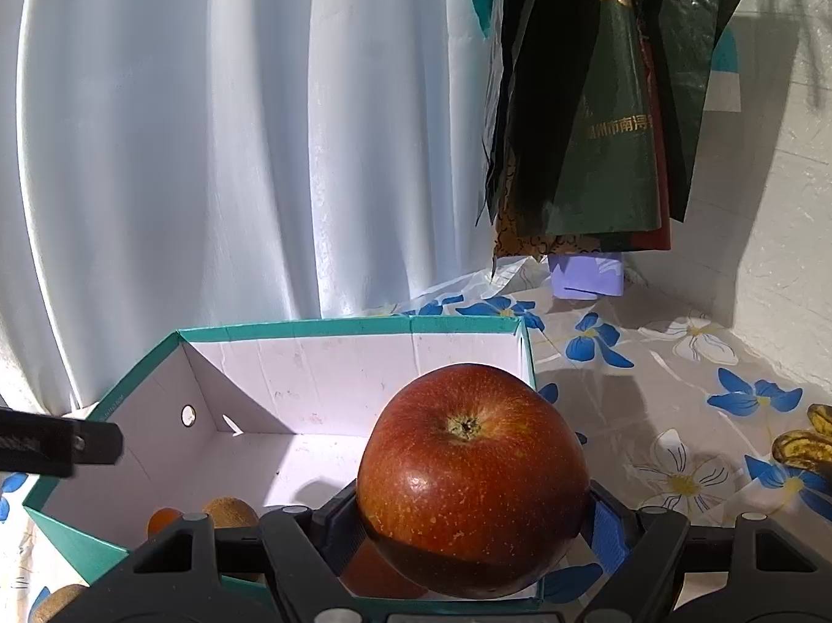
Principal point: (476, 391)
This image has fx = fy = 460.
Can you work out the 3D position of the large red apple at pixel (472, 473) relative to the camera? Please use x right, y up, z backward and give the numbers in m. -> 0.000, -0.021, -0.100
